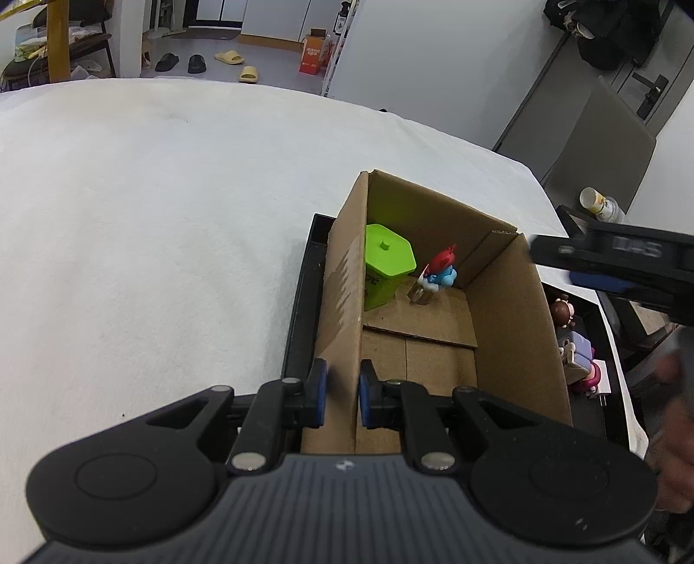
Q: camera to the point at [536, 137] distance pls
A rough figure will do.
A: That's 119 centimetres.
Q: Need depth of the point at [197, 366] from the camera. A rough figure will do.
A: The depth is 21 centimetres.
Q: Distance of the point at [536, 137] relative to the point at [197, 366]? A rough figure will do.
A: Estimated: 159 centimetres.
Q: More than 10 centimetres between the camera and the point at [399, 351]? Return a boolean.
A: True
